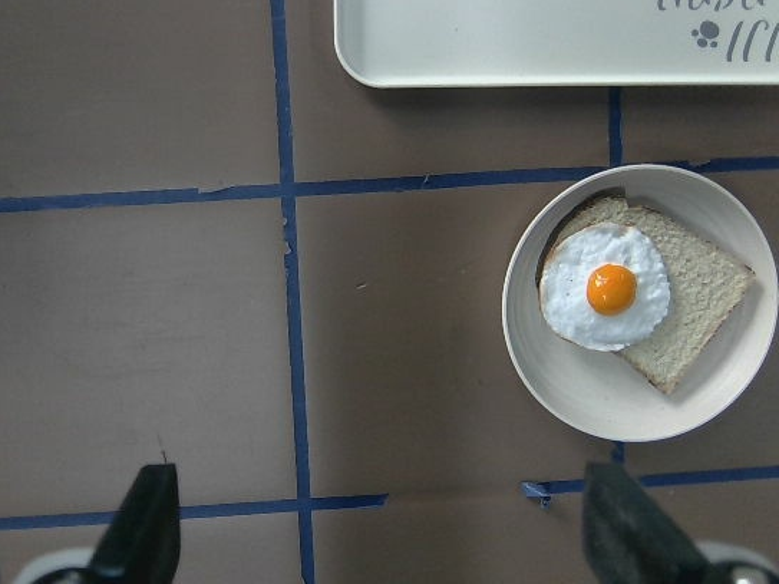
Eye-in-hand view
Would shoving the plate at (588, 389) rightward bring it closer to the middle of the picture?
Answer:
no
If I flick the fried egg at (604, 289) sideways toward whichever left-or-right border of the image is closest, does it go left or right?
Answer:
right
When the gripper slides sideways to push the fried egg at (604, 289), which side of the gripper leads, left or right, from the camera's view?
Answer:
right
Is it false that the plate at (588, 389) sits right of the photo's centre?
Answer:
no
